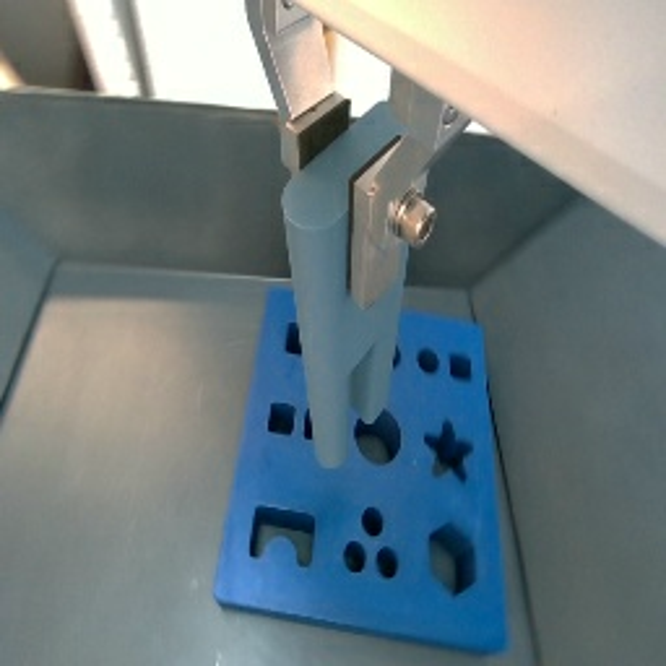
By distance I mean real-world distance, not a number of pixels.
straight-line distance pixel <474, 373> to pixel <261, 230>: 25.9 cm
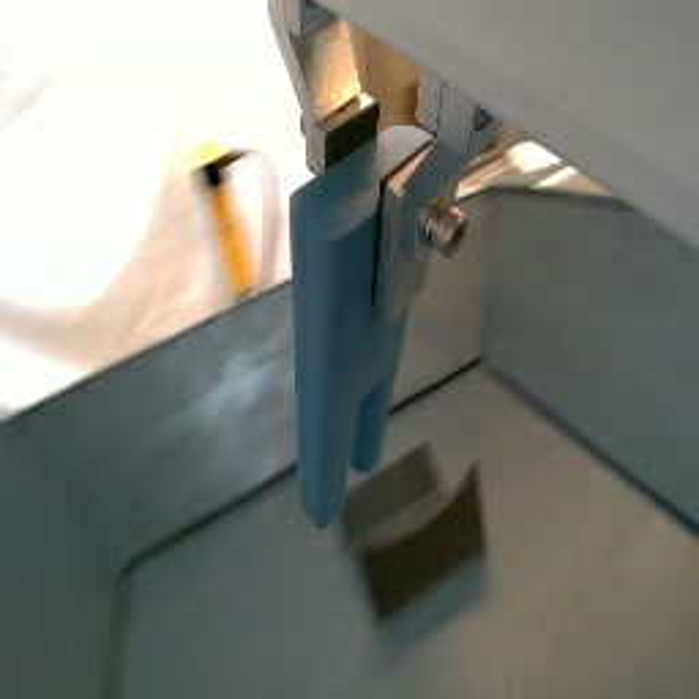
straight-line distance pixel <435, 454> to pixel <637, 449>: 20.5 cm
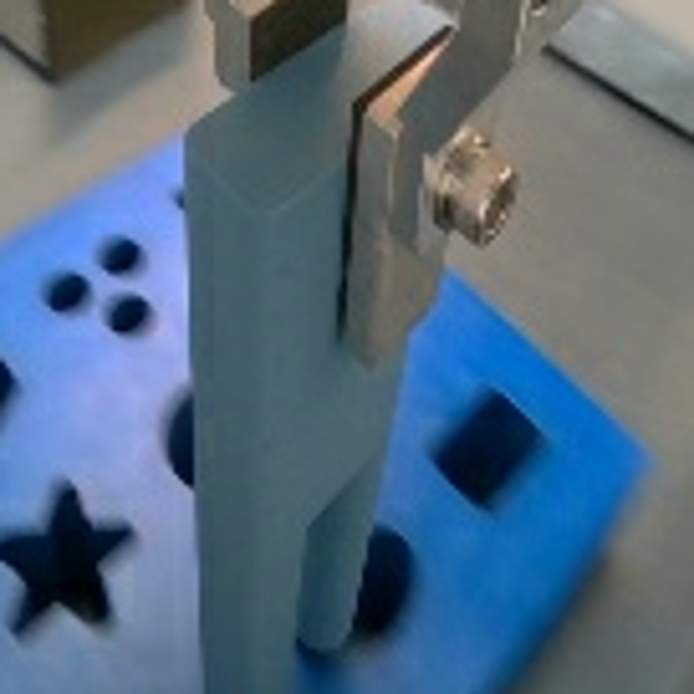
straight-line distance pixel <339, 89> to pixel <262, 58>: 1.3 cm
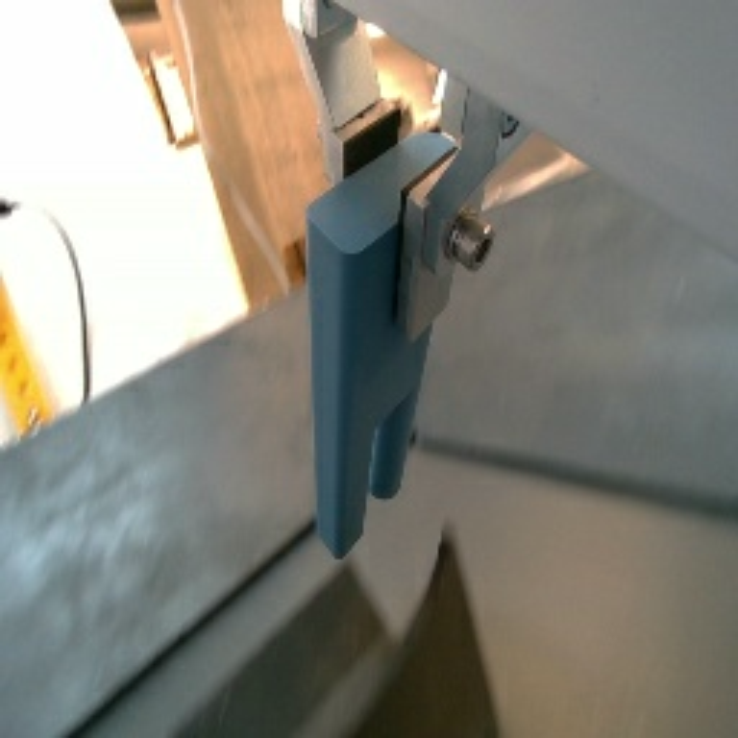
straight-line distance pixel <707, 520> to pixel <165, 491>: 39.2 cm
